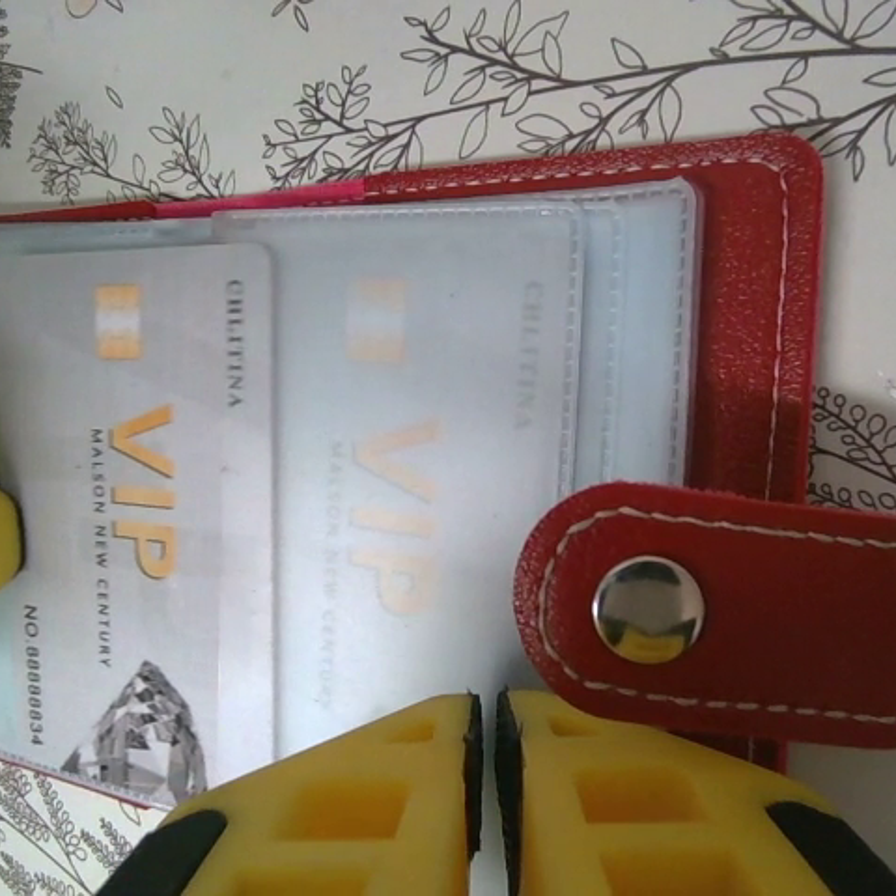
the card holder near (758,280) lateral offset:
3 cm to the right
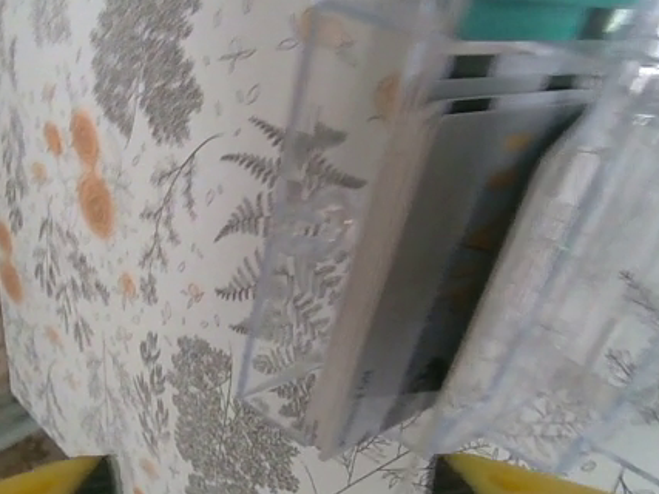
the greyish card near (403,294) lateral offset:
3 cm to the right
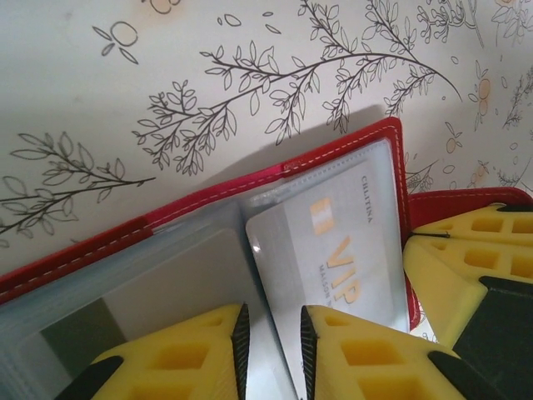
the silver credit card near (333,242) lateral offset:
2 cm to the right
